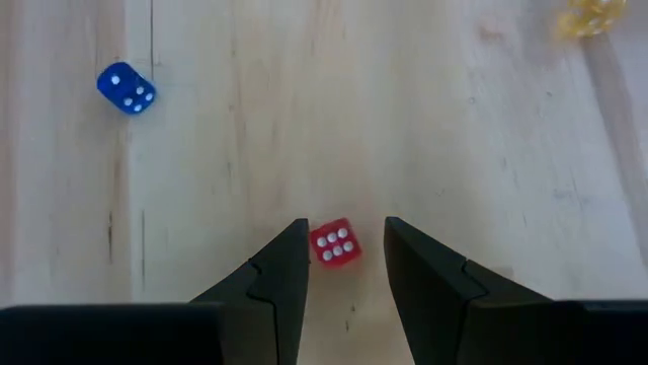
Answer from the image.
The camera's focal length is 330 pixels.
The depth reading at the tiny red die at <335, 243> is 12 cm.
